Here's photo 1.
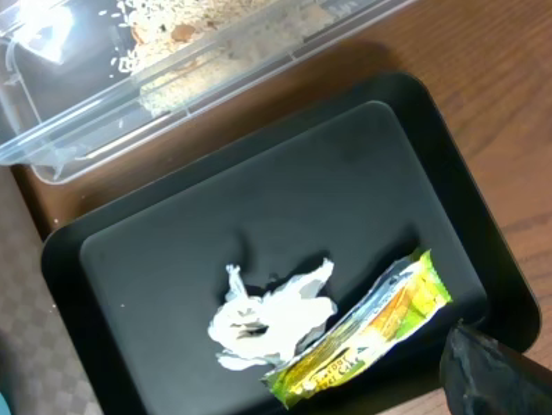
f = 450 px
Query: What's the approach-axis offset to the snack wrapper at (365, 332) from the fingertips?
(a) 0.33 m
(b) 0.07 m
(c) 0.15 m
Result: c
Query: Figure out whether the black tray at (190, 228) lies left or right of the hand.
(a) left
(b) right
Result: a
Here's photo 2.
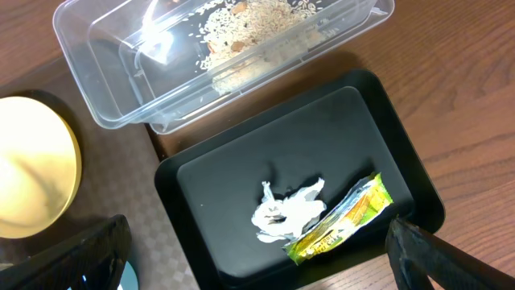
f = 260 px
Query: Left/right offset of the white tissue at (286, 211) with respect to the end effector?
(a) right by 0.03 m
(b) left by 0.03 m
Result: a
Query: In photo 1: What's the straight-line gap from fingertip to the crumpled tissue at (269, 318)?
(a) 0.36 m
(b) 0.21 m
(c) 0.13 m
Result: b
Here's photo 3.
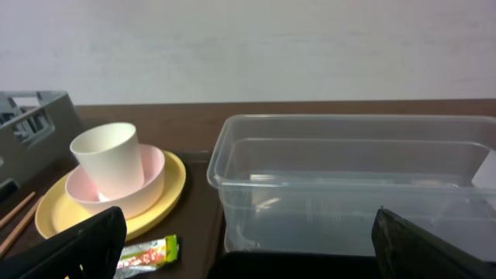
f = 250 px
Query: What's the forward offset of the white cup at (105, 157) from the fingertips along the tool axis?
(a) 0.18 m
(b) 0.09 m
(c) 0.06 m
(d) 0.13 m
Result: a
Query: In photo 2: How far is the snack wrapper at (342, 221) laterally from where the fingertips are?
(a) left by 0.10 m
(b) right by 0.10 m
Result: b
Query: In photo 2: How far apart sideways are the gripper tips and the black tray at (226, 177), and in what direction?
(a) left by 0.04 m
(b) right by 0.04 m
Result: a
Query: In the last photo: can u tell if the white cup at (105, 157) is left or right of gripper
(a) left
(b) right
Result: a
